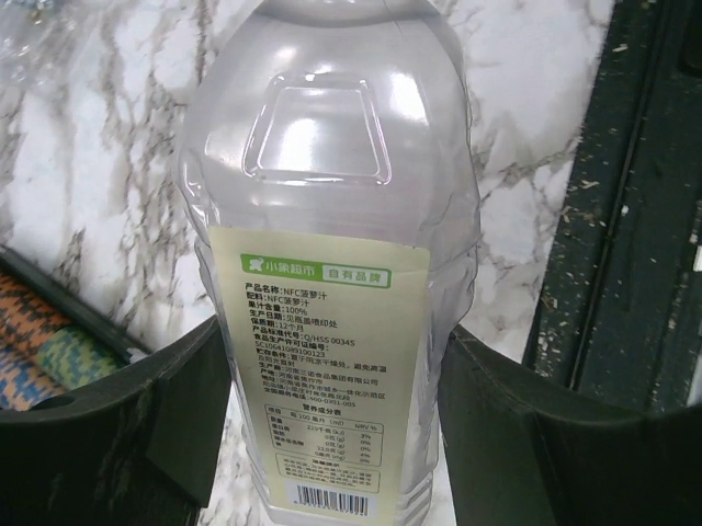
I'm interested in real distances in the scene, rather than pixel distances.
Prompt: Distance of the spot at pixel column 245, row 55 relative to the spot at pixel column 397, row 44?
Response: Around 0.035 meters.

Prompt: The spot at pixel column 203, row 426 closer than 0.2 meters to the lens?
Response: Yes

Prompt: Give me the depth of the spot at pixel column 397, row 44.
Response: 0.090 meters.

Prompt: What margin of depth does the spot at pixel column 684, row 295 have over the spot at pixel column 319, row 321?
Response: 0.160 meters.

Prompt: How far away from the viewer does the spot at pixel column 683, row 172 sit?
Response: Looks like 0.275 meters.

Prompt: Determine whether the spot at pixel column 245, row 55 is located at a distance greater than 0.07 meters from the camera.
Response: Yes

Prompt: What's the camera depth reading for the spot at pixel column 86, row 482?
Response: The depth is 0.062 meters.

